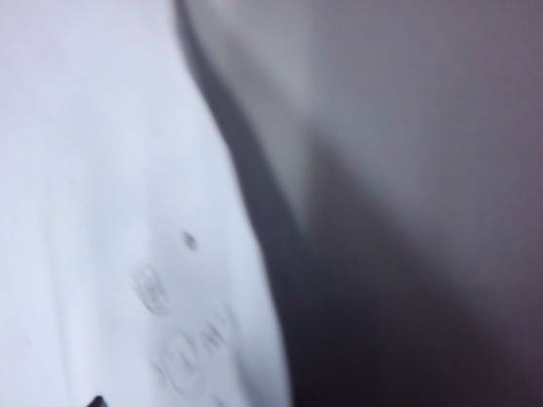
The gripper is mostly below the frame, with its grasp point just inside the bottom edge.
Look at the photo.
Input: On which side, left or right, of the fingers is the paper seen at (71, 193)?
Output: Left
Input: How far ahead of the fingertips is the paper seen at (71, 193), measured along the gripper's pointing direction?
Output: Approximately 5.7 centimeters
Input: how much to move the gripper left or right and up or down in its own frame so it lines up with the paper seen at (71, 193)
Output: Left: 4.4 centimeters; up: 2.1 centimeters
